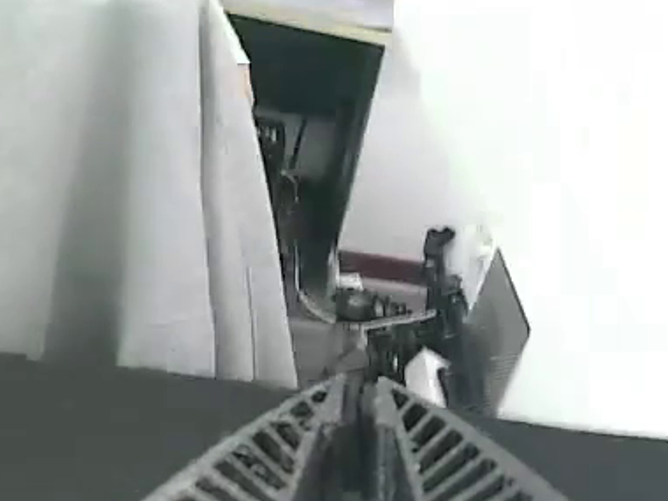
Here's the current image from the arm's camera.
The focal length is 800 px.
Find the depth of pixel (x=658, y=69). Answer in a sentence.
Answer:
By my estimate, pixel (x=658, y=69) is 104.3 centimeters from the camera.
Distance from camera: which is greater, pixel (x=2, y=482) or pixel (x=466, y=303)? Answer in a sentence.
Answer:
Comparing pixel (x=466, y=303) and pixel (x=2, y=482), the more distant object is pixel (x=466, y=303).
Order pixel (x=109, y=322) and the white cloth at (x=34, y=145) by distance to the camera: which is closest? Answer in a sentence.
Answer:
Between pixel (x=109, y=322) and the white cloth at (x=34, y=145), the lens is nearest to the white cloth at (x=34, y=145).
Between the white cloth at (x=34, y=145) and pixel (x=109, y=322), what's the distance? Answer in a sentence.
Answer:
The real-world distance between the white cloth at (x=34, y=145) and pixel (x=109, y=322) is approximately 23.8 centimeters.
